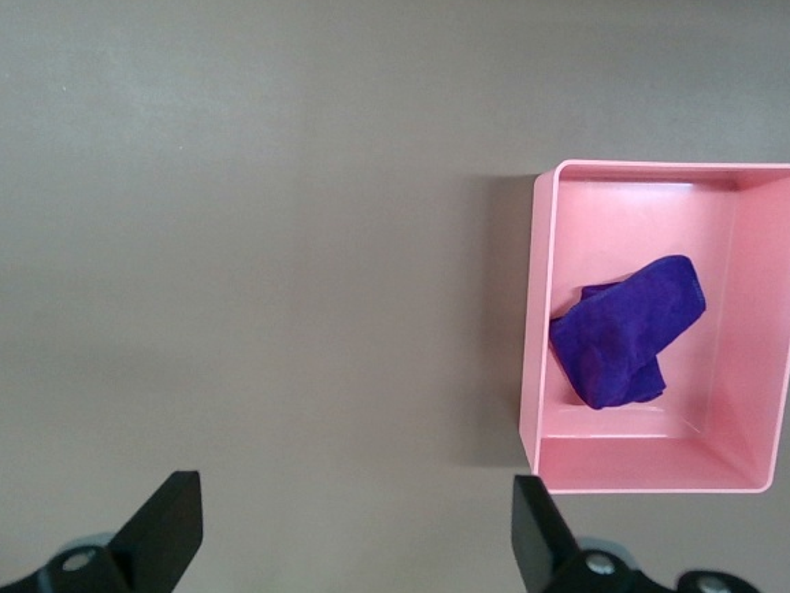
The purple cloth at pixel 608,338 narrower than 130 millimeters? True or false? Answer: false
Hey, in this wrist-cam shot, is the purple cloth at pixel 608,338 down or up from the pink bin at pixel 608,217? Answer: down
